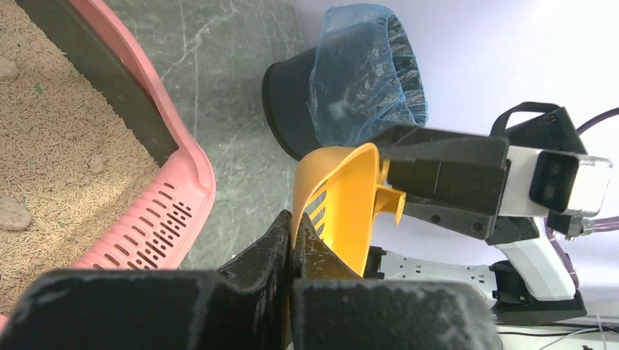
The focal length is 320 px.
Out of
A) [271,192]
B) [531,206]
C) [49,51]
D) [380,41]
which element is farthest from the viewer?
[271,192]

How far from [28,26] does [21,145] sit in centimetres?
12.2

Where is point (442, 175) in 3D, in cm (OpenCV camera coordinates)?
(11.3, -0.2, 26.6)

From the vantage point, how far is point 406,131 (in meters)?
0.29

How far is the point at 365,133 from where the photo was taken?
546mm

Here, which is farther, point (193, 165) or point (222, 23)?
point (222, 23)

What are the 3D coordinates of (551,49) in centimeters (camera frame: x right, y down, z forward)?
(48.8, -25.8, 62.6)

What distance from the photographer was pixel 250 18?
0.65 metres

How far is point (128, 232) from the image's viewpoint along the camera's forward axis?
30.5 cm

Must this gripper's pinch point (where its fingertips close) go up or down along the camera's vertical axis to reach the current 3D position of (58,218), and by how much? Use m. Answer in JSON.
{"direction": "down", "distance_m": 0.023}

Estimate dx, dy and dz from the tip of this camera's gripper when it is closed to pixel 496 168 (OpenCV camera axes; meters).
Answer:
(0.152, -0.024, 0.093)

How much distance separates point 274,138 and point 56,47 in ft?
1.23

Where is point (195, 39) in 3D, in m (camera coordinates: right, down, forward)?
(-0.185, -0.227, 0.513)

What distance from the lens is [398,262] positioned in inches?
22.24

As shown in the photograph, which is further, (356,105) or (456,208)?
(356,105)

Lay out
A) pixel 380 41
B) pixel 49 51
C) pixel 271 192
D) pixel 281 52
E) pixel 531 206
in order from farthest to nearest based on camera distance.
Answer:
pixel 281 52 → pixel 271 192 → pixel 380 41 → pixel 49 51 → pixel 531 206

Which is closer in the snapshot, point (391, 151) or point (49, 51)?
point (391, 151)

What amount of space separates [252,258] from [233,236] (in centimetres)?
43.4

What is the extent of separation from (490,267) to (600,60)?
0.45 meters

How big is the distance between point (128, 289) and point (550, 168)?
28.0 centimetres

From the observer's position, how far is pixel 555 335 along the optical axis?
561mm

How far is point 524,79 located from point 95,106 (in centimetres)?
76.9

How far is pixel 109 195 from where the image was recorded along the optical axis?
1.136ft

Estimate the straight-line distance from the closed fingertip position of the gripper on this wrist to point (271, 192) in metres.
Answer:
0.46

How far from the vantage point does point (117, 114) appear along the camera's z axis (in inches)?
14.50

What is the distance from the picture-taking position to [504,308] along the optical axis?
1.644ft

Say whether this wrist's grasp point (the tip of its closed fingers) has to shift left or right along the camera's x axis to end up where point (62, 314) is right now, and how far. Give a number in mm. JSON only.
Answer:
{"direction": "left", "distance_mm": 18}
